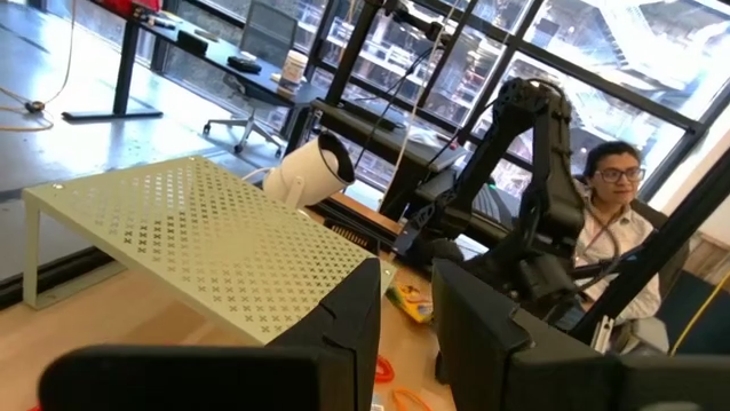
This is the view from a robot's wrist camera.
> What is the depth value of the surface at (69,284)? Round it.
0.41 metres.
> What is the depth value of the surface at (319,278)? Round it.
0.37 metres.
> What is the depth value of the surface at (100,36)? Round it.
3.86 metres.
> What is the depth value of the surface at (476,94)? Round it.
3.49 metres.
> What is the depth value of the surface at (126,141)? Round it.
2.66 metres.
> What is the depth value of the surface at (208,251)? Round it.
0.34 metres.
